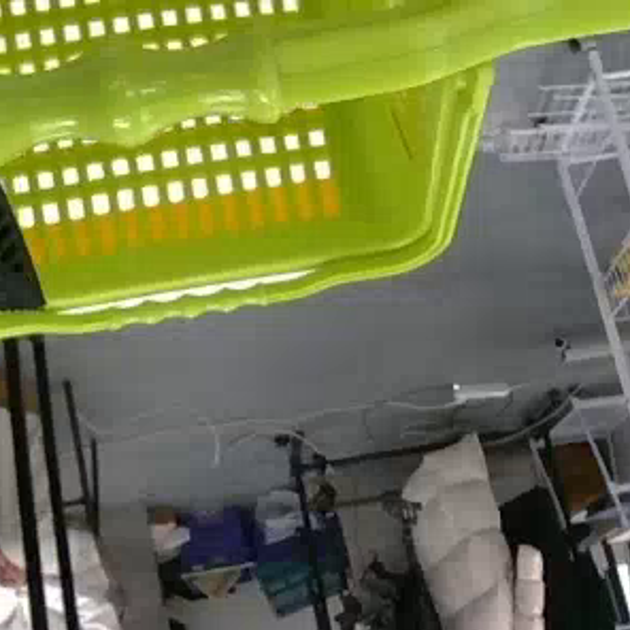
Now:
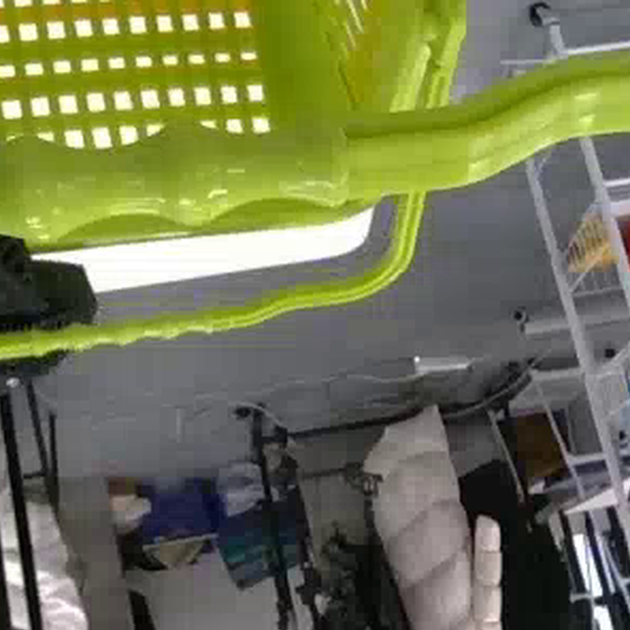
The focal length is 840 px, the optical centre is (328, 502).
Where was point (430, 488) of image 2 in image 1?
[470, 516]
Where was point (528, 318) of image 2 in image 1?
[569, 345]
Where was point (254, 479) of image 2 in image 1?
[293, 507]
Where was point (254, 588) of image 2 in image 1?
[293, 617]
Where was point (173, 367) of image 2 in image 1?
[213, 395]
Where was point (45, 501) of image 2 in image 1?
[86, 527]
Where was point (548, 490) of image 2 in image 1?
[590, 519]
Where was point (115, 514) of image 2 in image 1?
[156, 542]
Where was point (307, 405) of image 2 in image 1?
[345, 433]
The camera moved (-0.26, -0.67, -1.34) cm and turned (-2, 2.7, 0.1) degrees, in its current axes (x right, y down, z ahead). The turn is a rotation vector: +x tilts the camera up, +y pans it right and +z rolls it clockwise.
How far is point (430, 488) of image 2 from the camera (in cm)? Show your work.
In image 1: (470, 516)
Lens distortion: small
Without the rotation = (470, 516) rotated by (2, -2.7, -0.1) degrees = (430, 486)
Disparity in y = 486 - 488 = -2 px, too small to triangulate
Estimated depth ≈ 338.1 cm
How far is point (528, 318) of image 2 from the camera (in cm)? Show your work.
In image 1: (569, 345)
Lens distortion: small
Without the rotation = (569, 345) rotated by (2, -2.7, -0.1) degrees = (528, 316)
Disparity in y = 316 - 318 = -2 px, too small to triangulate
Estimated depth ≈ 304.1 cm
